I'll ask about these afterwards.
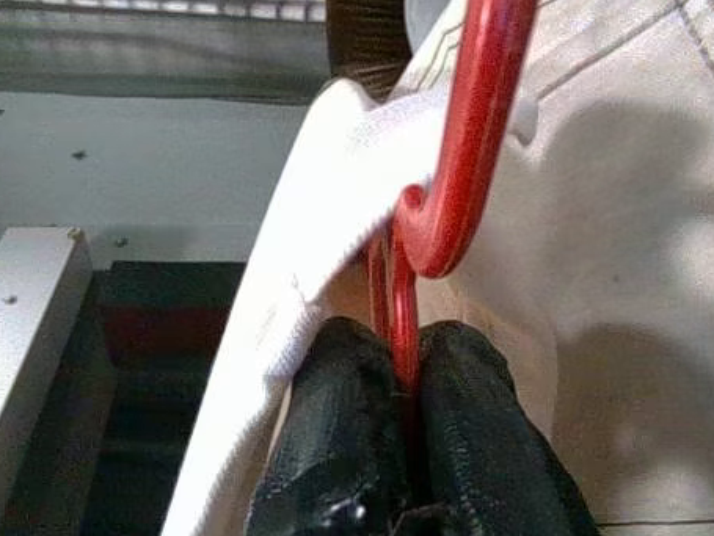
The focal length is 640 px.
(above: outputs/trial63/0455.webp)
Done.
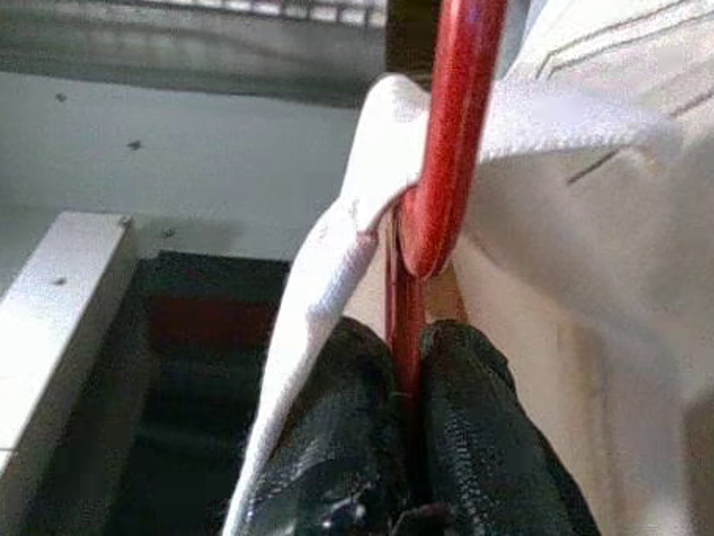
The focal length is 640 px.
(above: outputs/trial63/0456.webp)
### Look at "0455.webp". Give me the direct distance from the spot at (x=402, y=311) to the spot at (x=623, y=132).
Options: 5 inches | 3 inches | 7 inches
3 inches

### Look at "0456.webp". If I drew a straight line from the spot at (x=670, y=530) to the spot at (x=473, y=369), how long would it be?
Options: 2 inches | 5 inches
2 inches

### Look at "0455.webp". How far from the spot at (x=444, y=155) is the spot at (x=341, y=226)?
1 inch.

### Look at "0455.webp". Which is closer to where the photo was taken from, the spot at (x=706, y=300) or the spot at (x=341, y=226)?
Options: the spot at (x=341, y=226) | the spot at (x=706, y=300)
the spot at (x=341, y=226)

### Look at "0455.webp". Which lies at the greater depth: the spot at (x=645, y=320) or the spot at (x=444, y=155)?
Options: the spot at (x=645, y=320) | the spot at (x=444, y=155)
the spot at (x=645, y=320)

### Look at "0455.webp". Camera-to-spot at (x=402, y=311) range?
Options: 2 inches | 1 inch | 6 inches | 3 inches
3 inches

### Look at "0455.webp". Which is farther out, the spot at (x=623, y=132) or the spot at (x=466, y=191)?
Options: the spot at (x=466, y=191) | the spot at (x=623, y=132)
the spot at (x=623, y=132)

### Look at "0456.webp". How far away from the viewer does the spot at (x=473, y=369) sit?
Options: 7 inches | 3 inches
3 inches

